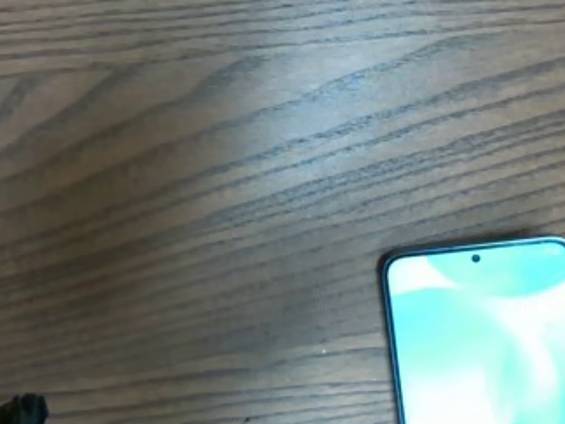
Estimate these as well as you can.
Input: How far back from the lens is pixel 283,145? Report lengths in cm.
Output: I'd estimate 22.7 centimeters.
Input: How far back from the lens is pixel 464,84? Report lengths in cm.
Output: I'd estimate 22.9 centimeters.
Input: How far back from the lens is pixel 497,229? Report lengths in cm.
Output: I'd estimate 23.8 centimeters.
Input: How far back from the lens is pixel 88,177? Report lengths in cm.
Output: I'd estimate 22.3 centimeters.
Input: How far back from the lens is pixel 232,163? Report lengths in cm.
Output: I'd estimate 22.6 centimeters.
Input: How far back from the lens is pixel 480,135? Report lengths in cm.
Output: I'd estimate 23.2 centimeters.
